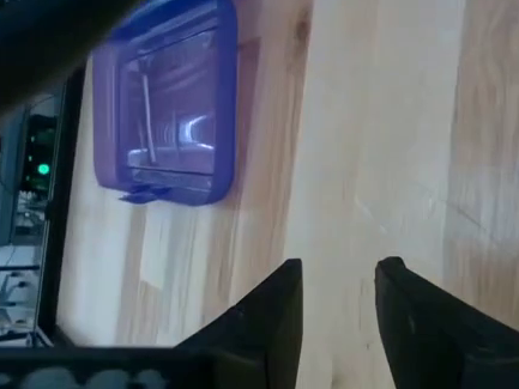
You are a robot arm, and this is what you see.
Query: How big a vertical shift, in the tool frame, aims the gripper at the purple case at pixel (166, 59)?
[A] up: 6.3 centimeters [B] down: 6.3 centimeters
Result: A
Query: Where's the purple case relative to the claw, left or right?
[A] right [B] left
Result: B
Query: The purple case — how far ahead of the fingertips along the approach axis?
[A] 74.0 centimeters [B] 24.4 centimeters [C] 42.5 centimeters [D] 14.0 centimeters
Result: B
